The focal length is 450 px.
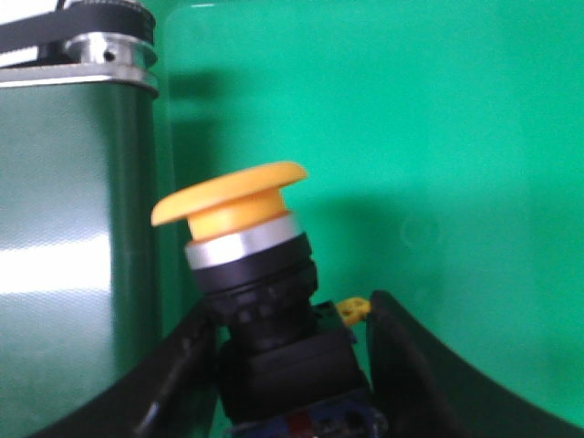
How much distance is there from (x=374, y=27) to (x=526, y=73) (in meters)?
0.074

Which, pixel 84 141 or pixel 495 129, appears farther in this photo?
pixel 495 129

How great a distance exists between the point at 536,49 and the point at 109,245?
205 millimetres

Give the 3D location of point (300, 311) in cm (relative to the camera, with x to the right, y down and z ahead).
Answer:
(0.3, 2.3, 9.9)

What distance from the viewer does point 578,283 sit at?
0.203 m

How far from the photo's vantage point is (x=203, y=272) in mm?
98

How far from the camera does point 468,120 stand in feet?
0.685

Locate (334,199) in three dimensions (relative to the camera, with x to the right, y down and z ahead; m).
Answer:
(0.021, -0.004, 0.204)

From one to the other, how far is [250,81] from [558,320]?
0.574 feet

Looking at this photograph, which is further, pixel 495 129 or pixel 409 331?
pixel 495 129

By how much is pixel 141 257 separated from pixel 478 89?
0.167 m

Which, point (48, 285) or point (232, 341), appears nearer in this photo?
point (232, 341)

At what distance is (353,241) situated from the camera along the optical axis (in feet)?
0.664

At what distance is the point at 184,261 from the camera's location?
19.0cm

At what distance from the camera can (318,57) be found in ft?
0.689

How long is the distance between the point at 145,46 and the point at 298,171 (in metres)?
0.077

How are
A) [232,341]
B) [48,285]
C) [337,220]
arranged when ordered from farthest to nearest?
[337,220] → [48,285] → [232,341]

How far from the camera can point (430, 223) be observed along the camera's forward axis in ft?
0.669

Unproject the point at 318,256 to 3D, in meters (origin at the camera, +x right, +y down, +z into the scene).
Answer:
(0.013, 0.022, 0.201)

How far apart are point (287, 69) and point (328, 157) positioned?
0.045 m

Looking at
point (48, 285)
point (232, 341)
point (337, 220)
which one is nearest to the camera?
point (232, 341)

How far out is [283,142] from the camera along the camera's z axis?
20.5 cm

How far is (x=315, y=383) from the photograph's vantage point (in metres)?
0.093
